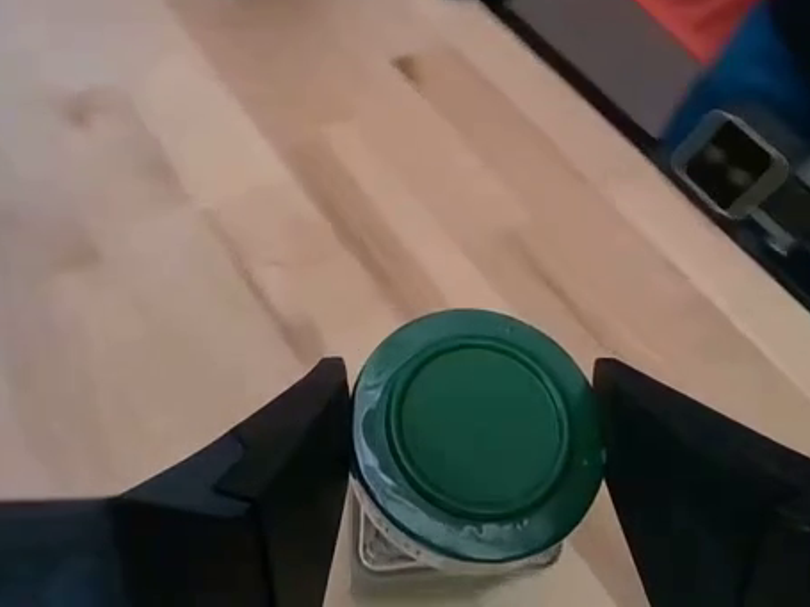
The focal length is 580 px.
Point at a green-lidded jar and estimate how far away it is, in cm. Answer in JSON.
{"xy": [477, 445], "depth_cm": 8.9}
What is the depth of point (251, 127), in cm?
29.5
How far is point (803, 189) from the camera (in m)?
0.279
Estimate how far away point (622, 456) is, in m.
0.090
